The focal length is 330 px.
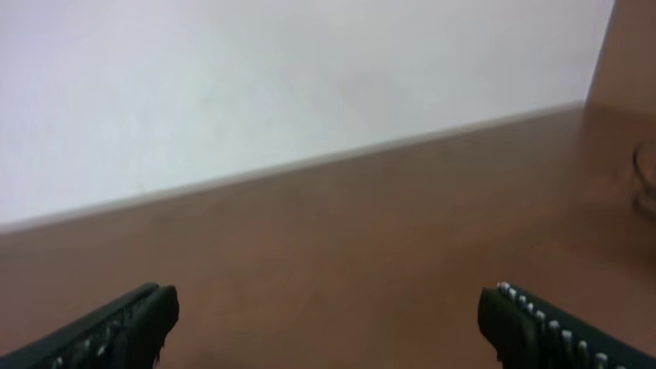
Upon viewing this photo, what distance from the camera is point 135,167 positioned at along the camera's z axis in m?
0.539

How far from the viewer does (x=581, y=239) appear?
1.328 ft

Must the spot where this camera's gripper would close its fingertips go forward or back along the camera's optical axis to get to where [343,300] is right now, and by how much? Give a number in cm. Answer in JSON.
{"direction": "forward", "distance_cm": 24.7}

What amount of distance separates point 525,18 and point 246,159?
2.214 feet

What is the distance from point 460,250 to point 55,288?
0.480m

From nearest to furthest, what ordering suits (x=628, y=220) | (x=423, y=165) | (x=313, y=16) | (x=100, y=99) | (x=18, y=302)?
(x=18, y=302) < (x=628, y=220) < (x=100, y=99) < (x=313, y=16) < (x=423, y=165)

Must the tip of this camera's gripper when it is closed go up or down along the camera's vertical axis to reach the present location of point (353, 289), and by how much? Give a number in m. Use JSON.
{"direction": "down", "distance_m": 0.078}

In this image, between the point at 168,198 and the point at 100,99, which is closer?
the point at 100,99

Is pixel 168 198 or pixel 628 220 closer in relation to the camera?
pixel 628 220

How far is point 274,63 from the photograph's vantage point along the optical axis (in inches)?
22.10

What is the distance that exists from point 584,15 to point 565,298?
2.605ft

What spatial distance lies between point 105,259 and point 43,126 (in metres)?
0.221

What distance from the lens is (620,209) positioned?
0.456 meters

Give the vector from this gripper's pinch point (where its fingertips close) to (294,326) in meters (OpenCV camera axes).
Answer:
(-0.034, 0.102, 0.222)

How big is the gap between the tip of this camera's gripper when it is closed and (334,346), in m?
0.228

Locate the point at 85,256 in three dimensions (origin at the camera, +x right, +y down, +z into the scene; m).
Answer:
(-0.324, 0.095, 0.436)

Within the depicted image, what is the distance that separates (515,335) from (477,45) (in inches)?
29.66

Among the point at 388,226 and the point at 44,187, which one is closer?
the point at 388,226

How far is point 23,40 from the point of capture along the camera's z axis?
0.430m

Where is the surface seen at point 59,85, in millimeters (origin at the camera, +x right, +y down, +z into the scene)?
(-380, -139, 462)

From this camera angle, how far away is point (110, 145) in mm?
513

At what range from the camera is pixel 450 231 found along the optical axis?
437 mm

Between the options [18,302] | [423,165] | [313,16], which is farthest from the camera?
[423,165]

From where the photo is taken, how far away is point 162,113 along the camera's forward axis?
0.525 meters

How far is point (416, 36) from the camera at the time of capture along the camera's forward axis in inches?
25.27

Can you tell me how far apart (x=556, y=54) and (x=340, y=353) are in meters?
0.875

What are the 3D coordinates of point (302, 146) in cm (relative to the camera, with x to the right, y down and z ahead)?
(-5.3, -7.4, 63.6)
